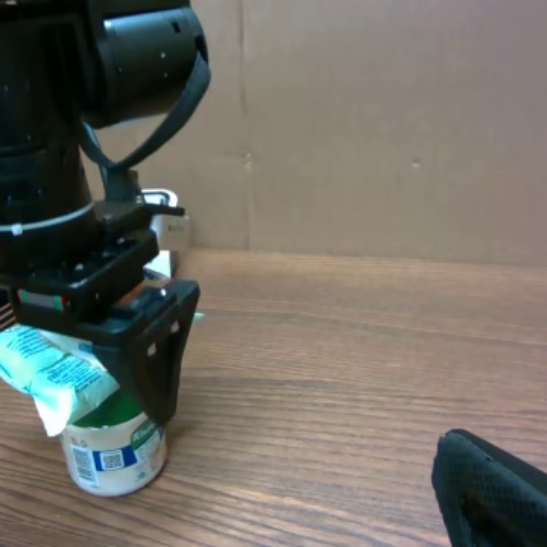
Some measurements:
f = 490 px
To reach the can at <116, 450> from the image centre, should the gripper move towards or away from the image's right edge?
Answer:
away from
Which side of the gripper, from the camera's view, would a correct description put the can at <116, 450> on, left or right?
Answer:
left
